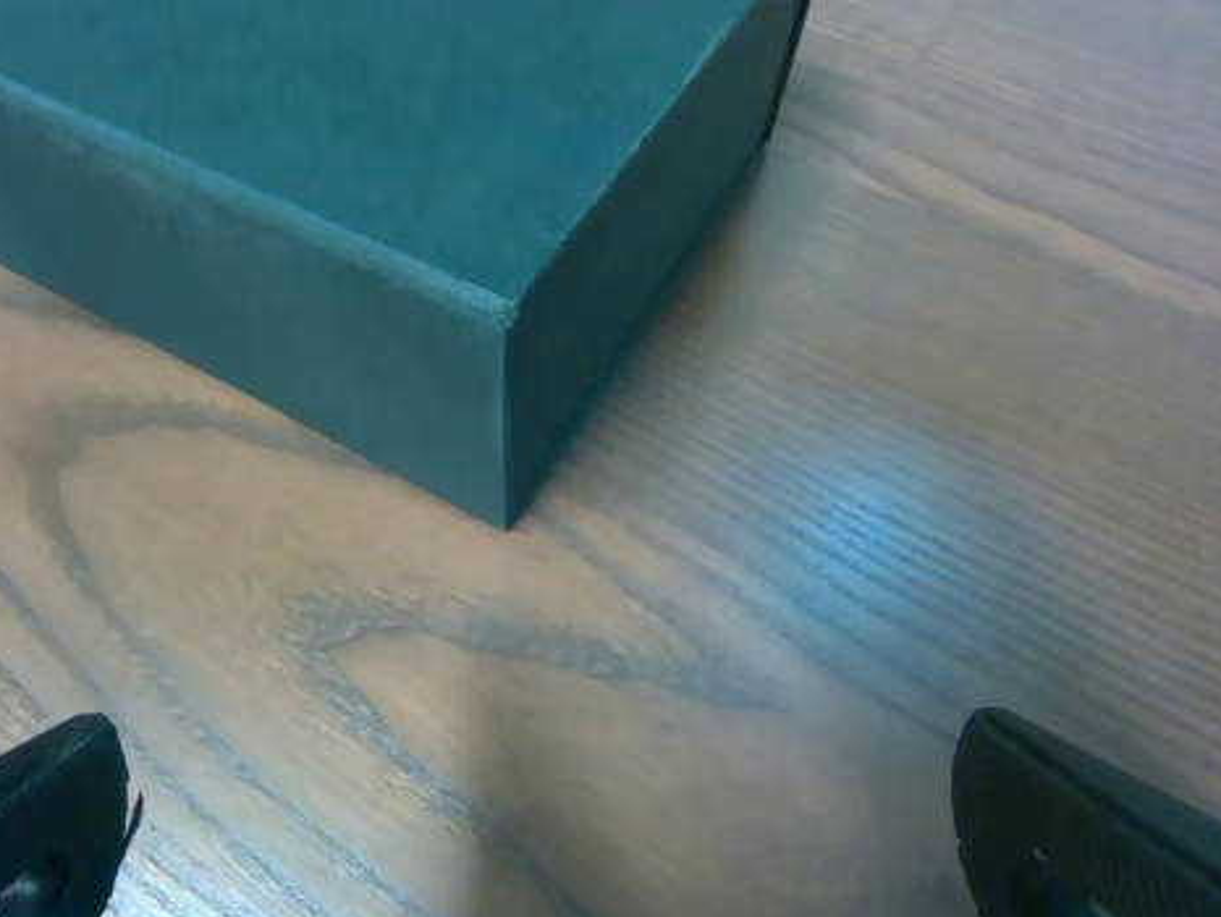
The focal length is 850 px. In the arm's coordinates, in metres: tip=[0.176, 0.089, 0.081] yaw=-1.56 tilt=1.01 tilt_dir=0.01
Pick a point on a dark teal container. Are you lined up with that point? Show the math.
Dark teal container: pixel (373, 195)
Going straight down, the gripper lands at: (527, 892)
Error right in the picture ~ -0.031 m
Error up in the picture ~ 0.110 m
Picture right, in the arm's axes = (cos(yaw), sin(yaw)) = (cos(-1.56), sin(-1.56)) = (0.011, -1.000)
Picture up, in the arm's axes = (-sin(yaw), cos(yaw)) = (1.000, 0.011)
Move = error right * picture right + error up * picture up = -0.031 * (0.011, -1.000) + 0.110 * (1.000, 0.011) = (0.110, 0.032) m
Target = tip + move = (0.176, 0.089) + (0.110, 0.032) = (0.286, 0.121) m
Distance to move = sqrt(0.110**2 + 0.032**2) = 0.115 m
Lined up (within 0.02 m)? 0.115 >= 0.02, so no
